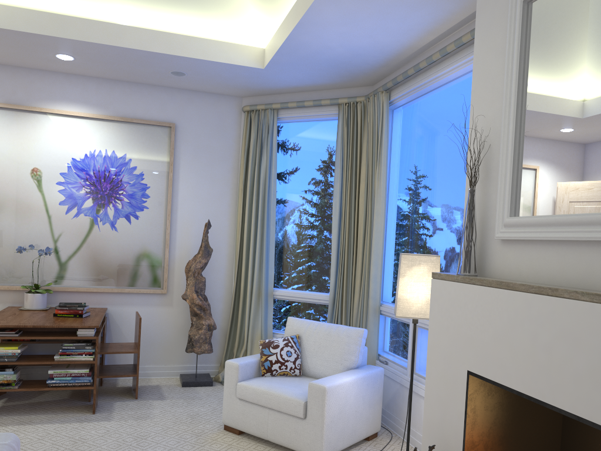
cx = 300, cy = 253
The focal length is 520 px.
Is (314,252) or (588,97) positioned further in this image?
(314,252)

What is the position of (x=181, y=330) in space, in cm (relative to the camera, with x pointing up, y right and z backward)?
(-67, -104, -455)

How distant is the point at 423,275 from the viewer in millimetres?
2556

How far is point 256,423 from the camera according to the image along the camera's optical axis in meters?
3.16

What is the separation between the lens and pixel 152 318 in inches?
176

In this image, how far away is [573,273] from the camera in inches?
64.4

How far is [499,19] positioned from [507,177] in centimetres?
66

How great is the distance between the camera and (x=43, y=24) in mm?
3408

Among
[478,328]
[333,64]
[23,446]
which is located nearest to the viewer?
[478,328]

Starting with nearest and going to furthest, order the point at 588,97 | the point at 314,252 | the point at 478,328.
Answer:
the point at 588,97, the point at 478,328, the point at 314,252

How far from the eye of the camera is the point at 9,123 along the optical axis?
13.5 feet

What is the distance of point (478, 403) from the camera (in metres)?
1.98

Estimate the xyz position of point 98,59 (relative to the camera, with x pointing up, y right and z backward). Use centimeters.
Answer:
(143, -148, -382)

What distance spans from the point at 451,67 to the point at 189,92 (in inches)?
93.6

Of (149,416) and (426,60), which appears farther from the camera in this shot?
(149,416)

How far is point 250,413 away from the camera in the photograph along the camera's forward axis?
126 inches

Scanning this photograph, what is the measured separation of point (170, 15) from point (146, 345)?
2629 millimetres

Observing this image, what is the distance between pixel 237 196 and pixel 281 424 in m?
2.22

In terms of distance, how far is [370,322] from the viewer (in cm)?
381

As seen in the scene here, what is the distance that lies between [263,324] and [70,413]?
161cm

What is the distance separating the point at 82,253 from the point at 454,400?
11.0 ft

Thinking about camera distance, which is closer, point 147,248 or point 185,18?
point 185,18

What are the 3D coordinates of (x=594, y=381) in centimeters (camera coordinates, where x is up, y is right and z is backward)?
(-35, 81, -142)
